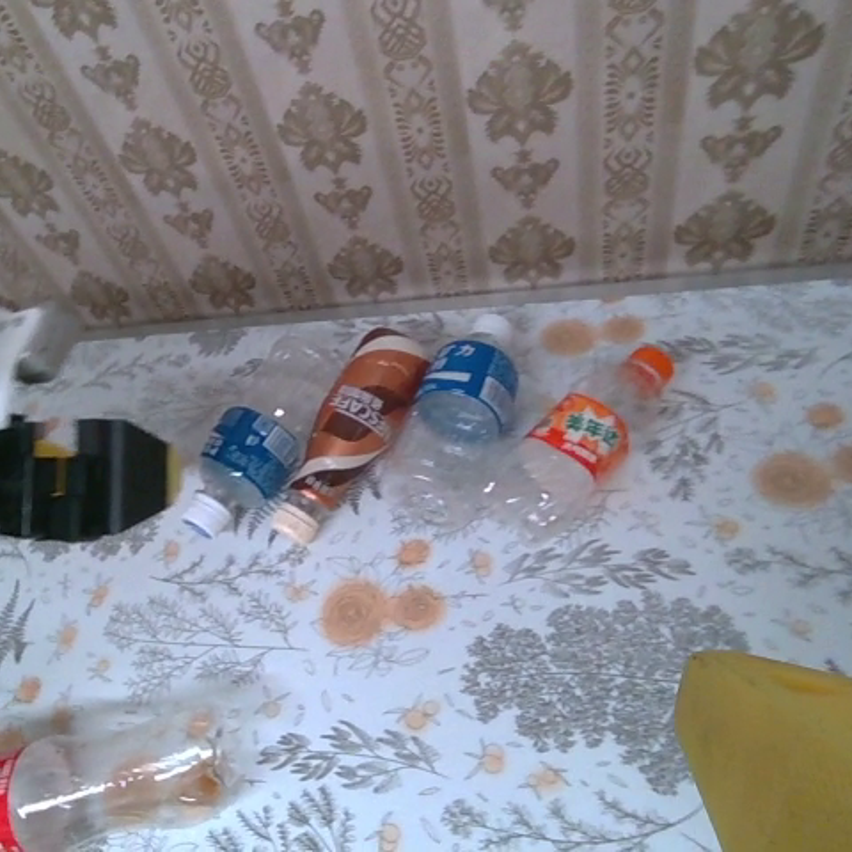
> If this photo were rotated a full 360 degrees, would the white-capped bottle seen at (x=254, y=448) end up to the right or left of the orange cap seen at (x=648, y=355)? Format: JSON
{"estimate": "left"}
> From which side of the photo should a sideways-moving cover start so that the brown bottle seen at (x=368, y=400) stays visible longer than the orange cap seen at (x=648, y=355), left or right? Format: JSON
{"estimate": "right"}
